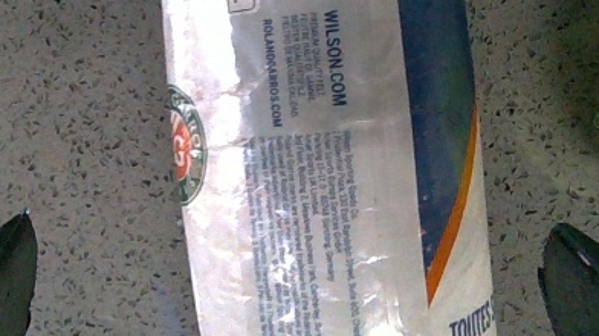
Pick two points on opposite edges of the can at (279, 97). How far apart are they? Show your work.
Physical size ~ 7.1 cm
Endpoints: (169, 108), (472, 80)
Apparent size = sqrt((472 - 169)**2 + (108 - 80)**2) = 304 px
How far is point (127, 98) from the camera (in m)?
0.20
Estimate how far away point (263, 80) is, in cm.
13.1
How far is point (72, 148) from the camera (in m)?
0.20
